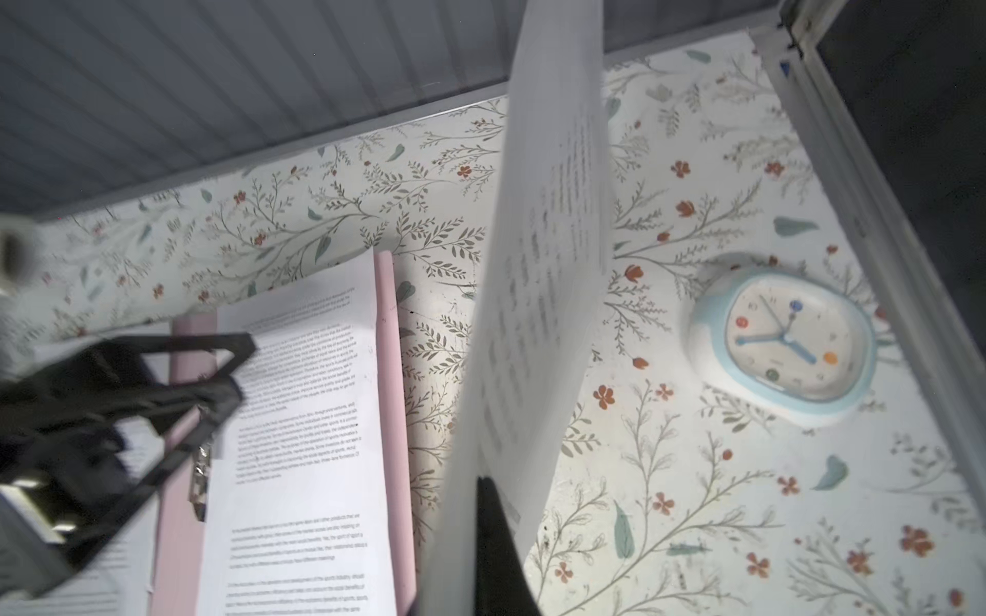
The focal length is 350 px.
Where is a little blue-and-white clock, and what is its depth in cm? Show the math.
Position in the image: (784, 347)
Endpoints: (754, 404), (810, 281)
Size in the image = sqrt((810 - 754)**2 + (404 - 281)**2) = 135 px
Actual size ~ 9.2 cm
Depth = focal length * actual size / size in the image = 350 * 9.2 / 135 = 23.9 cm
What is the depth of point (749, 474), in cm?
24.7
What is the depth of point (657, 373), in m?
0.279
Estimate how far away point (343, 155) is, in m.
0.427
